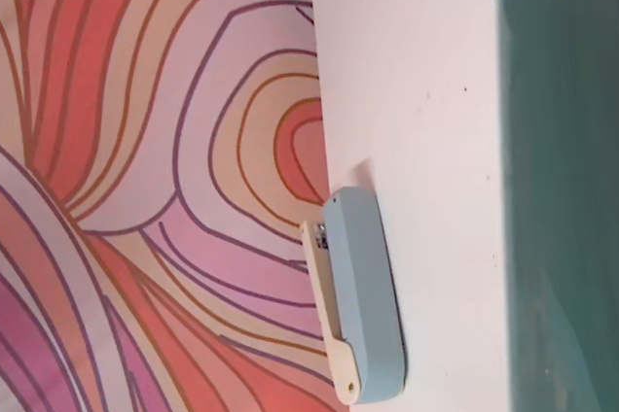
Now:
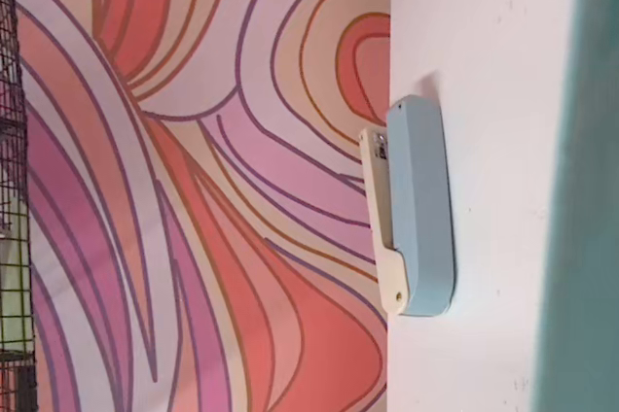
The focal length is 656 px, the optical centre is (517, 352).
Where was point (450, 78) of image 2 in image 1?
[381, 165]
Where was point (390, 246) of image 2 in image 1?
[339, 336]
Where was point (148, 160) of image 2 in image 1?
[93, 277]
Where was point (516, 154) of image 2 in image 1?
[449, 239]
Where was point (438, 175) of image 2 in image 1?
[379, 262]
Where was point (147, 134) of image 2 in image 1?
[90, 252]
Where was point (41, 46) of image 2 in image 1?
out of view
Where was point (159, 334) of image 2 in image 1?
out of view
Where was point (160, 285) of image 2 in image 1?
[116, 398]
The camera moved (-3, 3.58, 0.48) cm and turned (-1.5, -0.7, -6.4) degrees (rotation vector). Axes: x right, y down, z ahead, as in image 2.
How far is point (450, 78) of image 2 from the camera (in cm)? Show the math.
Same point in image 1: (381, 165)
Lens distortion: small, but non-square pixels can throw off triangulation
Estimated depth ~ 48.4 cm
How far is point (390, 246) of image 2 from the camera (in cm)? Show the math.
Same point in image 1: (339, 336)
Lens distortion: small, but non-square pixels can throw off triangulation
Estimated depth ~ 48.5 cm
